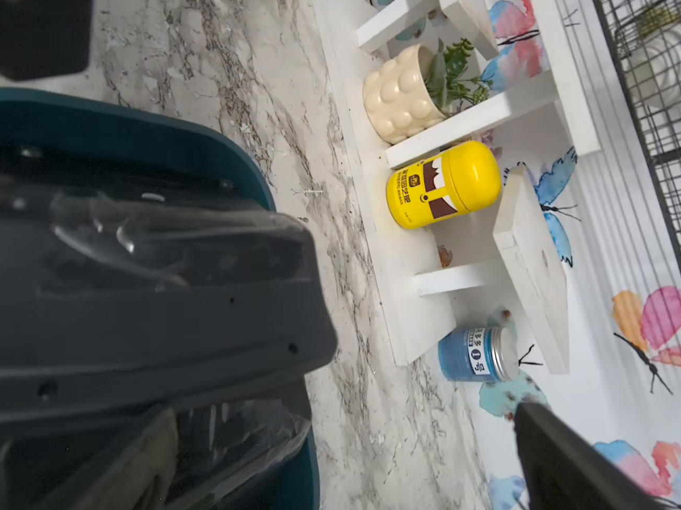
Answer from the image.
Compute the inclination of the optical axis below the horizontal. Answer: Approx. 40 degrees
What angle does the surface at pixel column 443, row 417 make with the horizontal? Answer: Approx. 0 degrees
